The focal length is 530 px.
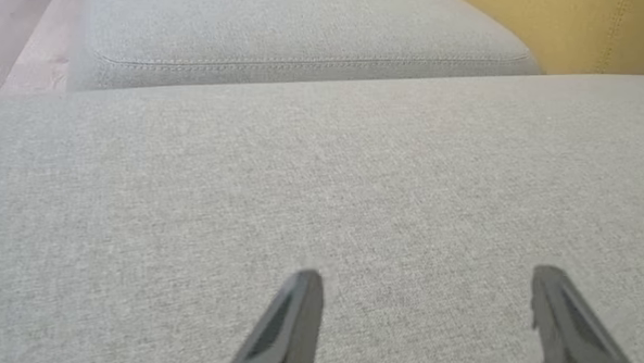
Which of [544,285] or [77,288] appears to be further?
[77,288]

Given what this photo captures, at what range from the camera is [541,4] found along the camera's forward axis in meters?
0.747

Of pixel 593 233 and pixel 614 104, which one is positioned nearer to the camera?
pixel 593 233

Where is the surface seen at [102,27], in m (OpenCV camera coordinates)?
(-0.230, -0.162, 0.635)

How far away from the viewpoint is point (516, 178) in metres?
0.286

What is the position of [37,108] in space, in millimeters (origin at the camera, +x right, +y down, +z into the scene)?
(-175, -44, 373)

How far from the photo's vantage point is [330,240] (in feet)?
0.777

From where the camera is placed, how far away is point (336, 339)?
0.627ft

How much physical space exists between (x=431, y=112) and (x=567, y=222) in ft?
0.465

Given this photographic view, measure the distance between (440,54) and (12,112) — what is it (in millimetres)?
447

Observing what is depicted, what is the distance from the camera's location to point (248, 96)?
1.292ft

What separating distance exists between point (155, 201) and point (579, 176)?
0.742 ft

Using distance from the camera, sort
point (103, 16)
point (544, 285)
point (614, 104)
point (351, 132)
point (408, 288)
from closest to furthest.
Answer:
point (544, 285) < point (408, 288) < point (351, 132) < point (614, 104) < point (103, 16)

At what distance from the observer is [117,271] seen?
0.223 m

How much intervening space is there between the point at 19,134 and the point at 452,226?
250mm

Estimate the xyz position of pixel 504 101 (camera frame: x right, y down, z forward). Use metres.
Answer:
(0.138, -0.062, 0.395)

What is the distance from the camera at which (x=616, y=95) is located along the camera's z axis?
424mm

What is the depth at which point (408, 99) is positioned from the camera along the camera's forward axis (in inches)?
15.45

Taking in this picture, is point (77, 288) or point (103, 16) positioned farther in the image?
point (103, 16)

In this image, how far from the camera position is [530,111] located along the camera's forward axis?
1.241ft

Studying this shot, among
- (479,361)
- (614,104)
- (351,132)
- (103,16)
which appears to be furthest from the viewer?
(103,16)

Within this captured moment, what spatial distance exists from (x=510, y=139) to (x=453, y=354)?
0.606ft

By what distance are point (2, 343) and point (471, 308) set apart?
6.53 inches
